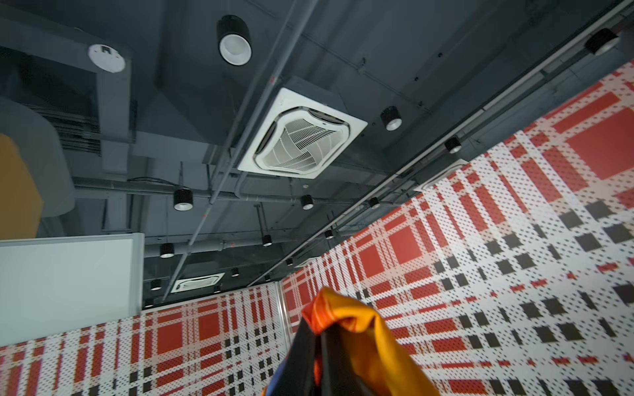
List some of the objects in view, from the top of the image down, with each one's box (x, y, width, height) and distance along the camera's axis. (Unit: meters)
black cylindrical ceiling light: [217, 15, 35, 51]; 1.079 m
white round smoke detector: [88, 44, 37, 29]; 1.219 m
white ceiling air conditioner: [238, 77, 130, 102]; 1.865 m
black cylindrical ceiling light: [380, 106, 22, 25]; 2.132 m
black cylindrical ceiling light: [173, 189, 20, 22]; 2.145 m

